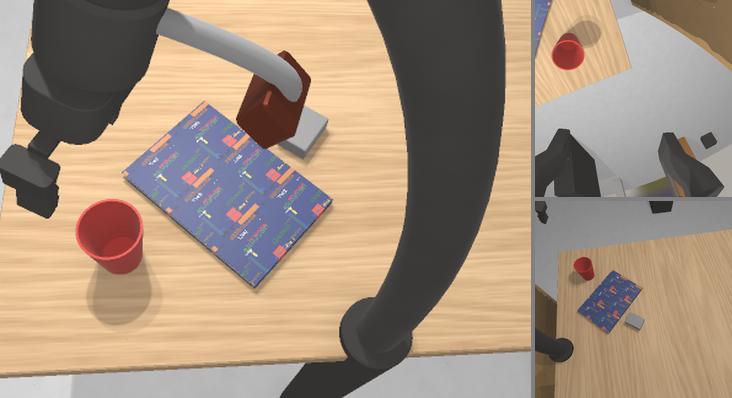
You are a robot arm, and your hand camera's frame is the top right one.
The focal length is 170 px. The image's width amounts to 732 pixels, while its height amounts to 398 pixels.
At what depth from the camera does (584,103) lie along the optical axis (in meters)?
1.629

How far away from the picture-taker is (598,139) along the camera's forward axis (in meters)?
2.091

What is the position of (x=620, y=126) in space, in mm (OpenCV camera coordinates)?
(-158, 352, 2046)

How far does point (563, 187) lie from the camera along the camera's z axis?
1391 millimetres

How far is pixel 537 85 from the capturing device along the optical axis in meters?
0.460

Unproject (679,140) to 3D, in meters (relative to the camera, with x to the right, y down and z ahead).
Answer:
(0.810, 0.711, 2.729)

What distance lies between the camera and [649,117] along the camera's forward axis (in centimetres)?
209.2

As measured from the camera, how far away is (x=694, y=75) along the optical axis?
185.1 centimetres

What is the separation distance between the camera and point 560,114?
5.315 feet

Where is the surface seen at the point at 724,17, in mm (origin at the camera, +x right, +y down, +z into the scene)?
(255, -215, 372)

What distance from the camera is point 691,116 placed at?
2416 mm

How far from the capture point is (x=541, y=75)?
1.453 feet

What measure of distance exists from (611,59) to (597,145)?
6.243 feet

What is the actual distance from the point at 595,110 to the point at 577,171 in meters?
0.705

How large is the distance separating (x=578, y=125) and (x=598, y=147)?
0.560 metres

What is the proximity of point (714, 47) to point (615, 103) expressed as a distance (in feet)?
4.510
